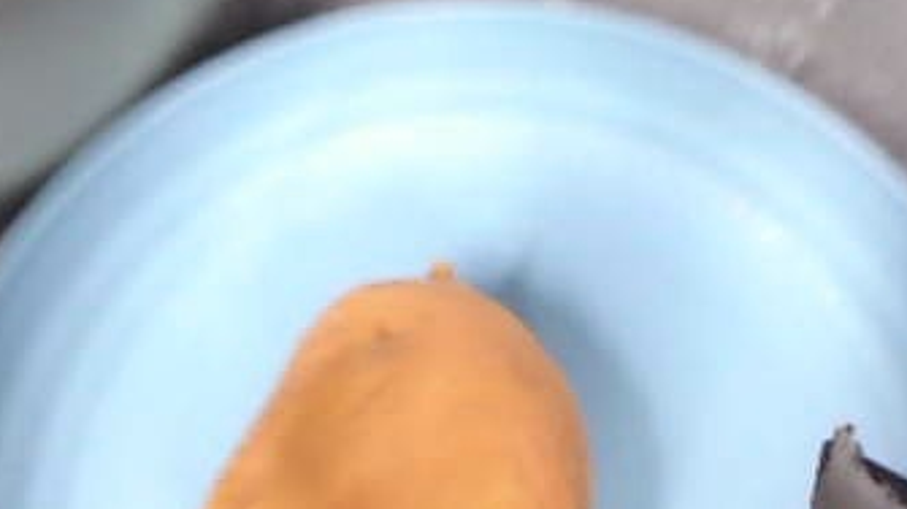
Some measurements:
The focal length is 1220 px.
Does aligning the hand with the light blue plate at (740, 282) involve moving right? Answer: yes
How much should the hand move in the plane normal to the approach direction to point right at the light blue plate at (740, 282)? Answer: right by 6.7 centimetres and down by 2.1 centimetres
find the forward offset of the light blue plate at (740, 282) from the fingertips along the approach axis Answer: roughly 10.0 centimetres
